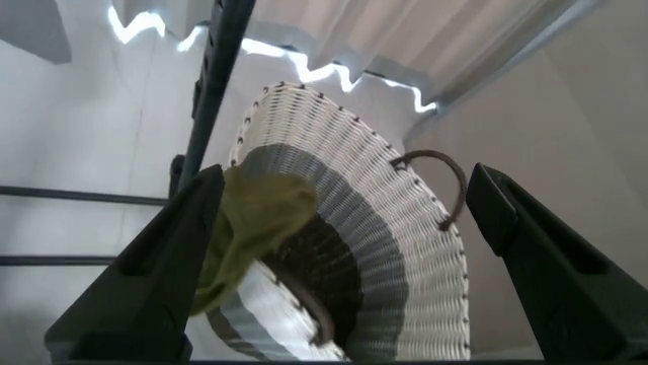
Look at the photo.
> What's the range from the camera to the surface at (319, 18)? Spell it out.
One thousand ninety-one millimetres
> Answer this for the image: the surface at (639, 176) closer to the camera than the surface at (489, 347)?
Yes
> what is distance between the surface at (639, 176) and the surface at (319, 18)
Spell it out.
Nine hundred sixty-two millimetres
> Would you say the surface at (394, 115) lies more than 1000 millimetres from where the camera is?
Yes
> Range to the surface at (453, 61)? Spell it out.
One thousand three hundred eighteen millimetres
> Between the surface at (489, 347) and the surface at (336, 63), how far is it? Spell it out.
One thousand eighty-seven millimetres
> Work out how far the surface at (53, 290) is from the camera's viewpoint. Spell it out.
Six hundred twenty-seven millimetres
> Camera distance of the surface at (336, 63)? Spell it out.
One thousand two hundred sixty-nine millimetres
